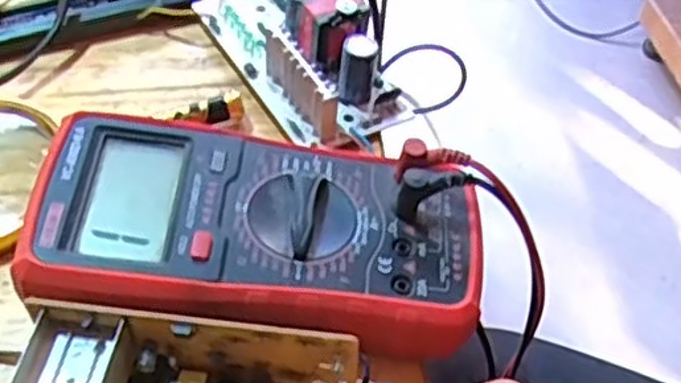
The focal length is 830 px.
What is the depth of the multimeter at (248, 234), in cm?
34.2
